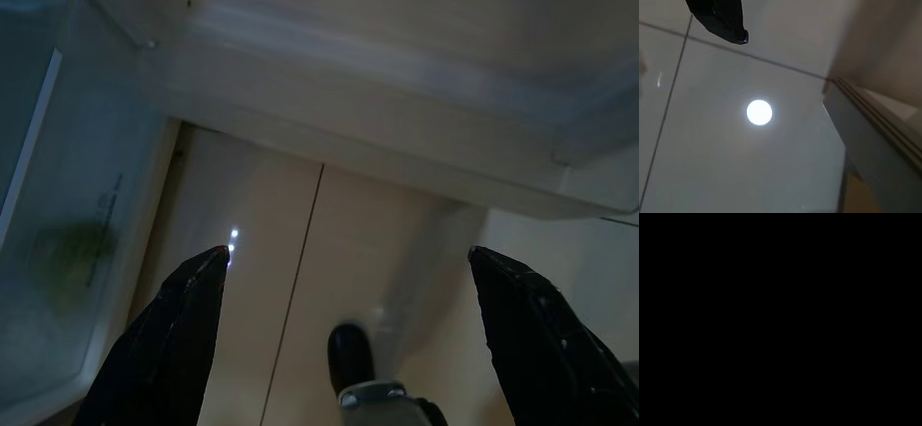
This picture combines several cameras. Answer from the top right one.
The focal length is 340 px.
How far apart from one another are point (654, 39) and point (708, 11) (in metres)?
0.60

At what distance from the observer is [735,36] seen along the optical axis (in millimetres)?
107

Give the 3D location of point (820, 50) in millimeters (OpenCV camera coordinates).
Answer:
(80, -110, 671)

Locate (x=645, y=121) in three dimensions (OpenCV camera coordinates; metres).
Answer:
(-0.256, 0.027, 0.691)

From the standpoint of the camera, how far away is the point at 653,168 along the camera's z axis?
2.365ft

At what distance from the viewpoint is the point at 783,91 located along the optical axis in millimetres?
696

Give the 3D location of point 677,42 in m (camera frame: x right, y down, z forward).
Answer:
(-0.193, -0.121, 0.656)

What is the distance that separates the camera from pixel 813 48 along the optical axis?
66.9cm

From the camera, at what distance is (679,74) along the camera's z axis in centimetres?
67.5

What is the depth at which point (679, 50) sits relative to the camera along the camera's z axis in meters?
0.66

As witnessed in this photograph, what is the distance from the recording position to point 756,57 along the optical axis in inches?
26.59

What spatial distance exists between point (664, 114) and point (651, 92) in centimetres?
5.0

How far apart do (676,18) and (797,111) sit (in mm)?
293

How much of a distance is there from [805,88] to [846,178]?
21.8 cm

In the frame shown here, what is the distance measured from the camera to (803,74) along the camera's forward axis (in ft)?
2.25

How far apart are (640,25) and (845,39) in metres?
0.38

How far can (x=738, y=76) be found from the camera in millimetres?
686

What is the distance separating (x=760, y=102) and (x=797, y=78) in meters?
0.09
